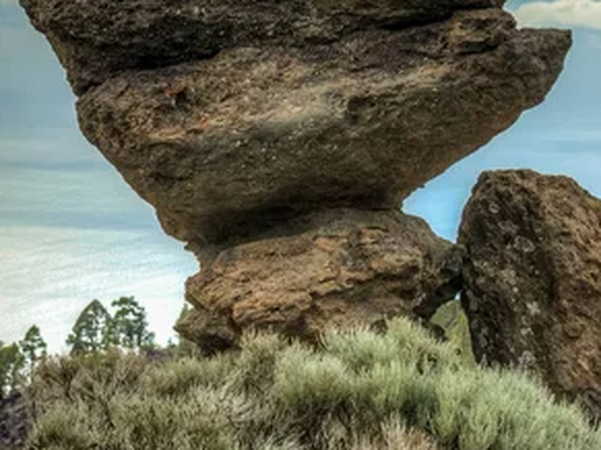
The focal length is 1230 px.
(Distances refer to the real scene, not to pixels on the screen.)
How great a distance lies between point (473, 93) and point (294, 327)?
11.0 feet

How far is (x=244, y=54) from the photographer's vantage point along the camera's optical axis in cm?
1411

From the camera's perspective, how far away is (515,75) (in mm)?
13973

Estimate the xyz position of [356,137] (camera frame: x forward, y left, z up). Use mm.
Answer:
(13724, -623, 980)

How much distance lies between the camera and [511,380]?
11741 mm

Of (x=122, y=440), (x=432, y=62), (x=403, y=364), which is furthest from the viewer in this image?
(x=432, y=62)

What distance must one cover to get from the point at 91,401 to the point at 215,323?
9.10 feet

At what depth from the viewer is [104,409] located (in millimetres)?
10999

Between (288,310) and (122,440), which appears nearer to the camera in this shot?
(122,440)

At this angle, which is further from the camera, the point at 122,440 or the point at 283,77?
the point at 283,77

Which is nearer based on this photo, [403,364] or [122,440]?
[122,440]

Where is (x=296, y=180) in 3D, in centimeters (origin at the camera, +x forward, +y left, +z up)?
(1400, 5, 51)

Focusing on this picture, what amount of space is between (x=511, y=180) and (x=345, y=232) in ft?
6.47

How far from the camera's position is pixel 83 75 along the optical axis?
48.8ft

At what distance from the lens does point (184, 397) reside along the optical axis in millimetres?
11335

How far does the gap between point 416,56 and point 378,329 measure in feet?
10.3

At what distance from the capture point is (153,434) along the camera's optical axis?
977cm

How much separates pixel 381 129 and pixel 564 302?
2786mm

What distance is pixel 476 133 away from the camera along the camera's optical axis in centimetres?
1440

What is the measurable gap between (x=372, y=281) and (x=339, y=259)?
1.47 ft

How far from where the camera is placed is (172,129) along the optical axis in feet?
45.4

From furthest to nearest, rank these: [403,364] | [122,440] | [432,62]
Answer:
[432,62] → [403,364] → [122,440]

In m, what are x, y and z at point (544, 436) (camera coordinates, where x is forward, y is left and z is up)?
(10.28, -2.03, -1.77)
